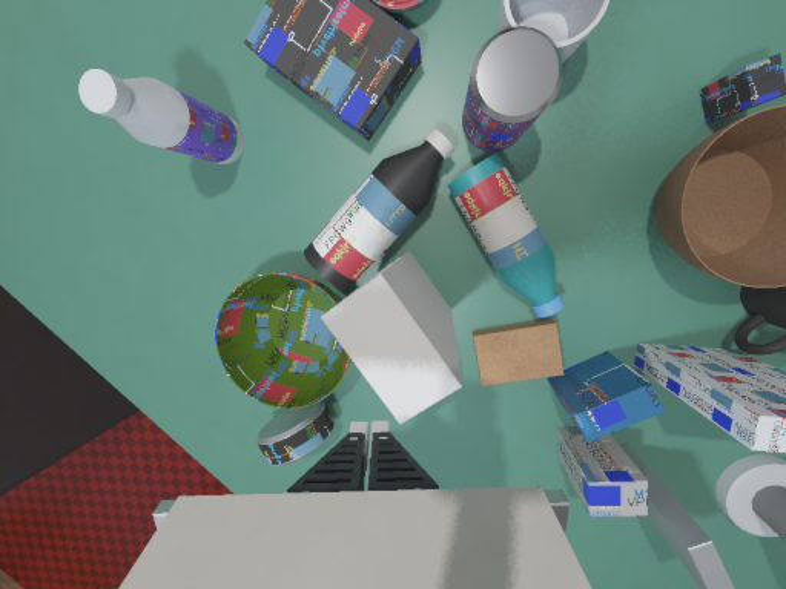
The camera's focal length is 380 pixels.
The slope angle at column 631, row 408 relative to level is 0 degrees.
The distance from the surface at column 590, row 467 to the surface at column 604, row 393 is 3.1 inches.
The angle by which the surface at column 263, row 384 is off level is 76 degrees.
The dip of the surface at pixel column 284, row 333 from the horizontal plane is 0 degrees.
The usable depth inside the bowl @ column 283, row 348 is 2.6 inches.
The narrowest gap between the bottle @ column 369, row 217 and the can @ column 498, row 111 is 0.8 inches.
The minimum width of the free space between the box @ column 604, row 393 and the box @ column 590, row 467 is 1.4 inches.
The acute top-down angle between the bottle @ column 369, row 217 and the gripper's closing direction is 46 degrees.
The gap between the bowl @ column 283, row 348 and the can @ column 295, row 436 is 0.6 inches.
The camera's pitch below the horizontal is 78 degrees.
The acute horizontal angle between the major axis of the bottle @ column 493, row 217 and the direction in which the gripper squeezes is 60 degrees.
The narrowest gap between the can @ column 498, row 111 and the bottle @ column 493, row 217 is 0.3 inches.
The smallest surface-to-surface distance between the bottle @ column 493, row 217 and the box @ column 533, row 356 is 0.5 inches.
